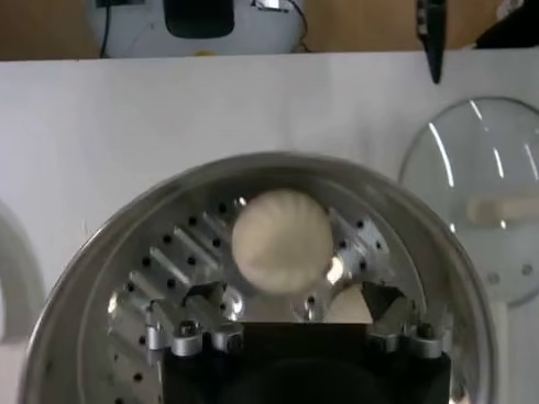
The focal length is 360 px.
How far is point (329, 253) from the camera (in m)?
0.26
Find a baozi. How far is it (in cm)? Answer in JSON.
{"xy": [283, 243], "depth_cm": 24.6}
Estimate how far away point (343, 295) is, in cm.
28.4
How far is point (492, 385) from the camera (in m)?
0.24
